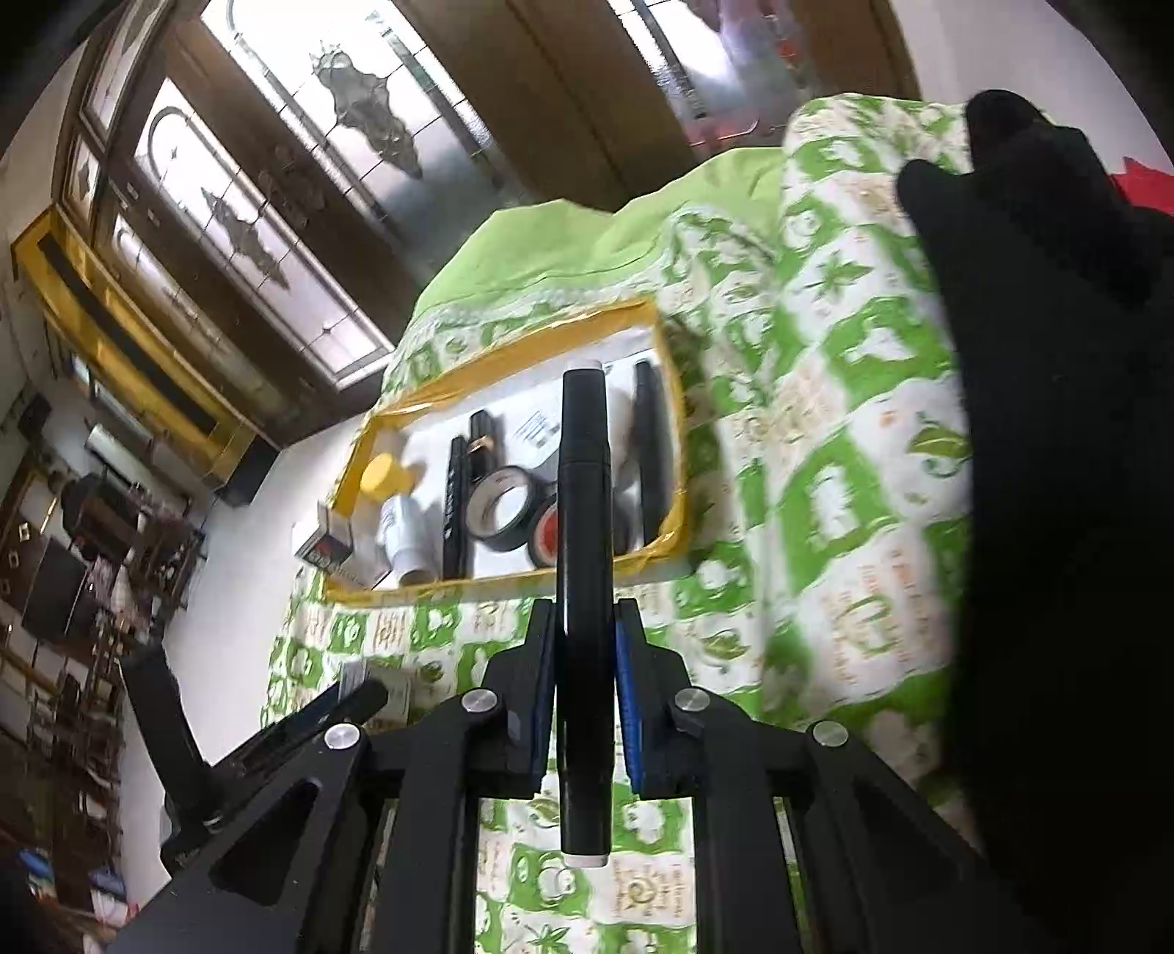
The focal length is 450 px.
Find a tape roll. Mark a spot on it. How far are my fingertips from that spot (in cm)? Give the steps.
Where the fingertips would meet: pixel (589, 618), depth ≈ 12.9 cm
Tape roll: pixel (503, 538), depth ≈ 28.5 cm
Forward = object depth - fingertip depth = 28.5 - 12.9 = 15.6 cm
Right of the fingertips ≈ -5.3 cm
Down from the fingertips ≈ -0.8 cm
Total distance = sqrt(forward^2 + right^2 + down^2) = sqrt(15.6^2 + (-5.3)^2 + (-0.8)^2) = 16.5 cm
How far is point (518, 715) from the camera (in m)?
0.074
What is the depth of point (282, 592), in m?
1.498
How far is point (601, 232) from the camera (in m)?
0.462
